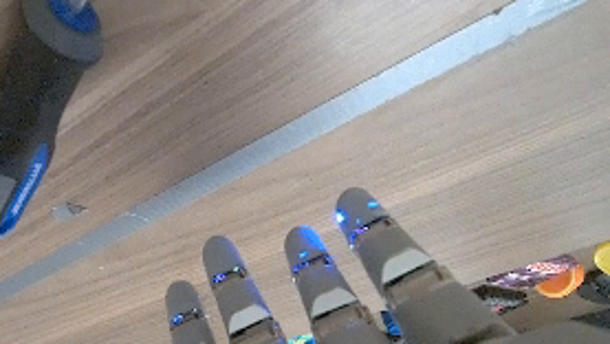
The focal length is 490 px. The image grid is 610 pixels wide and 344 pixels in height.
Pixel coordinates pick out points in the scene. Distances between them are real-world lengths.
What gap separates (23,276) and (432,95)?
0.623 ft

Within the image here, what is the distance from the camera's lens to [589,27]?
0.221 m

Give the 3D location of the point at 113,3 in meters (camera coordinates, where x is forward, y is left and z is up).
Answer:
(0.135, 0.052, 0.042)

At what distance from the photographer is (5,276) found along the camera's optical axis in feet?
0.655

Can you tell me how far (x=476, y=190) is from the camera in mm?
288

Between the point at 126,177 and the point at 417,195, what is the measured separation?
0.150 metres

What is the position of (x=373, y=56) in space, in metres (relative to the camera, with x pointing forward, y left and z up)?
(0.188, -0.020, 0.034)

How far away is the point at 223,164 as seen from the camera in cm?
20.0

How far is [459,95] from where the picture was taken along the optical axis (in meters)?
0.223

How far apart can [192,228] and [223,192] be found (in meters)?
0.024

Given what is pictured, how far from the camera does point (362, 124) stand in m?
0.214

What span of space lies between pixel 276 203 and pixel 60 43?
0.131 m

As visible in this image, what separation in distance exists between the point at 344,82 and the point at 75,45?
0.099m

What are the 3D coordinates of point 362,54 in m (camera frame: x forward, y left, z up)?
(0.185, -0.016, 0.034)

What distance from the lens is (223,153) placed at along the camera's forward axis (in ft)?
0.639

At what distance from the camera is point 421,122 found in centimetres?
22.8

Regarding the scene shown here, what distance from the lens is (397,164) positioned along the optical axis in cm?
24.4

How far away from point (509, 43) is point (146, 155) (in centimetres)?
13.4
